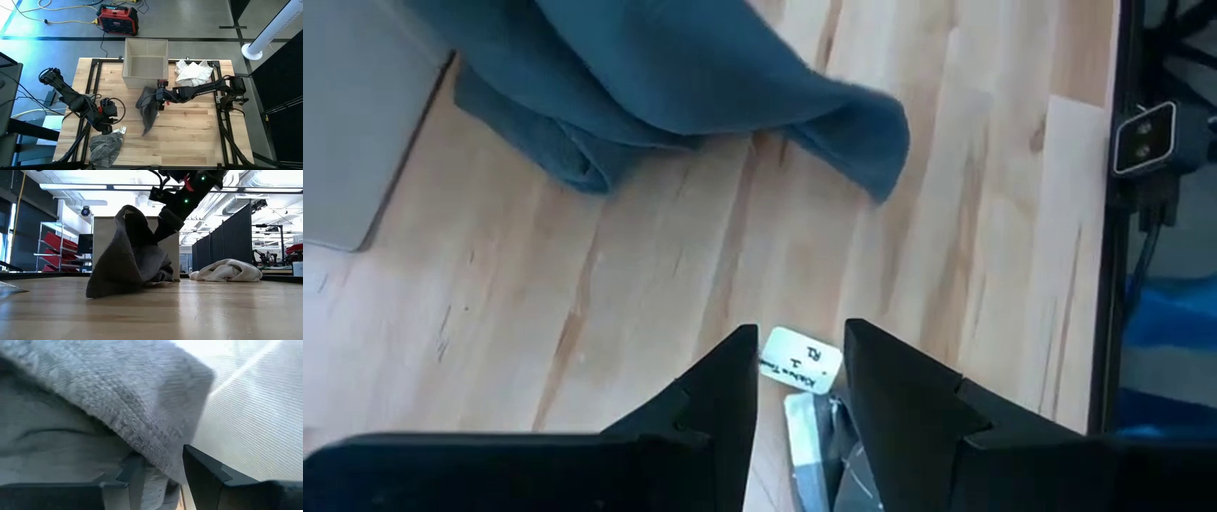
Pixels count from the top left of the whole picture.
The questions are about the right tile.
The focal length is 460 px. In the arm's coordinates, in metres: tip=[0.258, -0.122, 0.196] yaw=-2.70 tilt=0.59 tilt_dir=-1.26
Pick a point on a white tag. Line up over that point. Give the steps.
White tag: pixel (800, 355)
Spot straight below the gripper: (754, 360)
Offset right in the picture ≈ 0.030 m
Offset up in the picture ≈ 0.003 m
Picture right, in the arm's axes = (cos(yaw), sin(yaw)) = (cos(-2.70), sin(-2.70)) = (-0.904, -0.427)
Picture up, in the arm's axes = (-sin(yaw), cos(yaw)) = (0.427, -0.904)
Move = offset right * picture right + offset up * picture up = 0.030 * (-0.904, -0.427) + 0.003 * (0.427, -0.904) = (-0.026, -0.016) m
Target = tip + move = (0.258, -0.122) + (-0.026, -0.016) = (0.232, -0.138) m
Length of the move = sqrt((-0.026)^2 + (-0.016)^2) = 0.031 m
Lined up already (within 0.02 m)? 0.031 >= 0.02, so no
